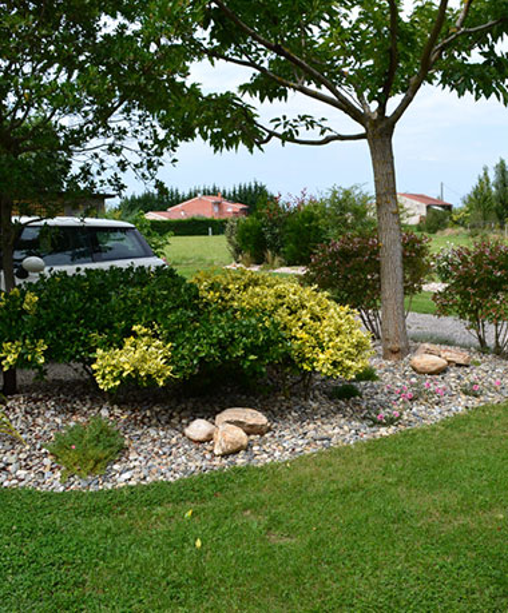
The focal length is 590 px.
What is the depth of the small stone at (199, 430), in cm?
457.8
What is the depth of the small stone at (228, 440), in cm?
440.6
